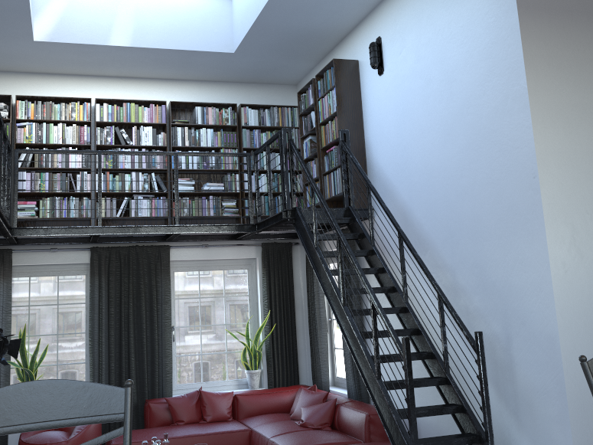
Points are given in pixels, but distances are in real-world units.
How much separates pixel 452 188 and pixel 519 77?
3.78 feet

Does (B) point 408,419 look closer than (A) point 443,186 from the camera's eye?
Yes

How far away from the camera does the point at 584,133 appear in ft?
15.6

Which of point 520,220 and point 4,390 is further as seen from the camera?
point 520,220

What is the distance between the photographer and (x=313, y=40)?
7.58 m

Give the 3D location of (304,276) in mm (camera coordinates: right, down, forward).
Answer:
(96, 688, 8848)

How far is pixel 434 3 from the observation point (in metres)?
5.75

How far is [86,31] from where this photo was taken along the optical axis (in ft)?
23.9

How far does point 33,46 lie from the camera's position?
285 inches

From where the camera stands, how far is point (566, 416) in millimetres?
4431

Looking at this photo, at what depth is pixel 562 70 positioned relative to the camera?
4776 mm

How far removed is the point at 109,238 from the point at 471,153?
180 inches

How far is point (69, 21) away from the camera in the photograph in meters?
7.23

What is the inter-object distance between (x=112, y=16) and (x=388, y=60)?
315cm

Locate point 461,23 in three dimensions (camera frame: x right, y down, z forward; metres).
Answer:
(1.32, -1.59, 5.37)

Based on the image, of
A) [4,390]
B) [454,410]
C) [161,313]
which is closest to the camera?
[4,390]

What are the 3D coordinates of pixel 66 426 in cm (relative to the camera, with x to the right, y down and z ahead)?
(-49, 43, 146)

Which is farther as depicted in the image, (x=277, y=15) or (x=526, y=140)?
(x=277, y=15)

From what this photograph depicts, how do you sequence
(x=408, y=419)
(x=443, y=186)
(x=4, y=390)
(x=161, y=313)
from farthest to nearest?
(x=161, y=313) → (x=443, y=186) → (x=408, y=419) → (x=4, y=390)

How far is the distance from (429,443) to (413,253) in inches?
59.8

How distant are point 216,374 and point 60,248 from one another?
245cm

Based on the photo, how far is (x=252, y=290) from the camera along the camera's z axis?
8.74 m

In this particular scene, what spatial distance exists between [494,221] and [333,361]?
12.7 feet
